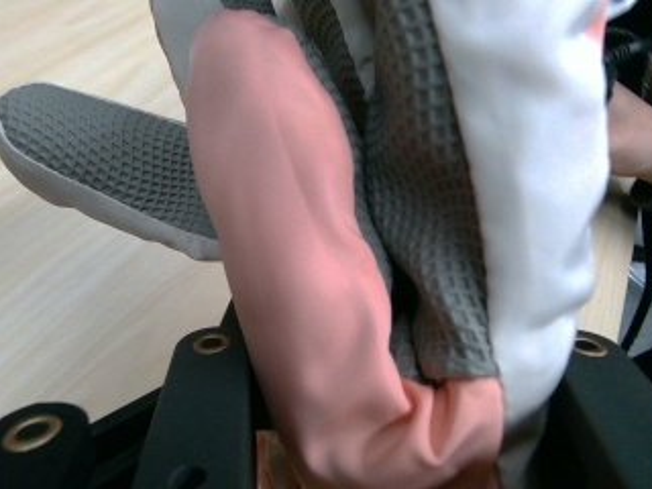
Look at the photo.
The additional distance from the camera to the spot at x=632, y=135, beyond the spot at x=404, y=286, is 254 mm.
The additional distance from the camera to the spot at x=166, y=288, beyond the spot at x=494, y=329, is 162 mm.
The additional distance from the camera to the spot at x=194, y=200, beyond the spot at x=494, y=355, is 22 mm.
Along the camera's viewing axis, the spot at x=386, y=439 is 62 mm out.
